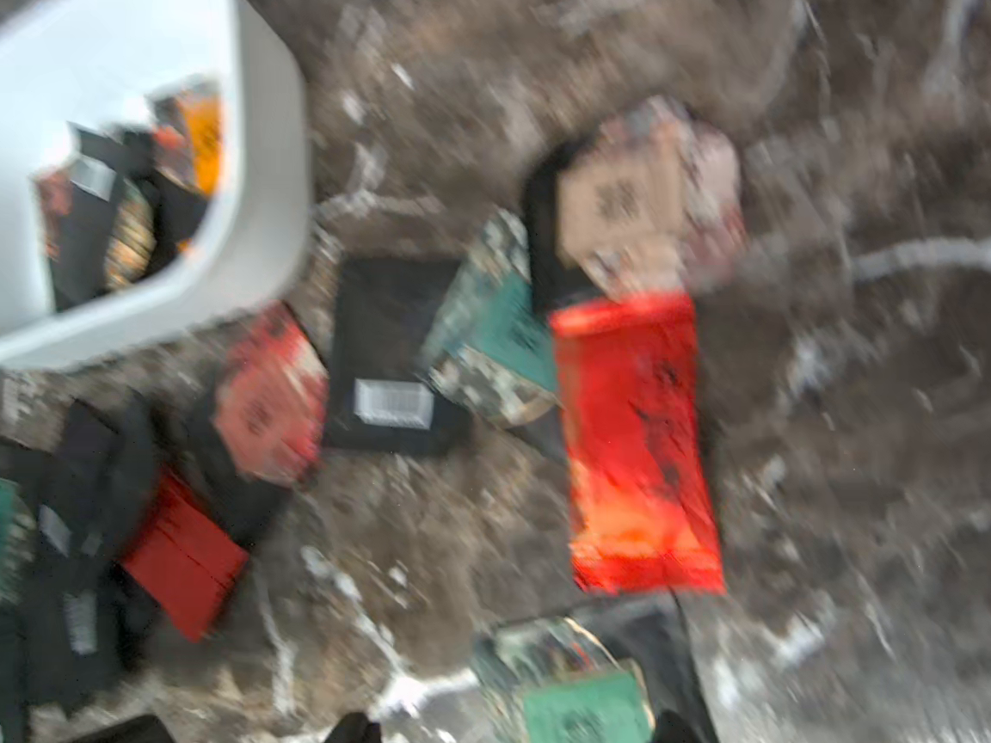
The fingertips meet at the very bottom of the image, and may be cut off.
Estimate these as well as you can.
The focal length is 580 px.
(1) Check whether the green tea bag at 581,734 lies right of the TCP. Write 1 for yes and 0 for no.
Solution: 1
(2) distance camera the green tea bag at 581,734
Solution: The camera is separated from the green tea bag at 581,734 by 0.221m.
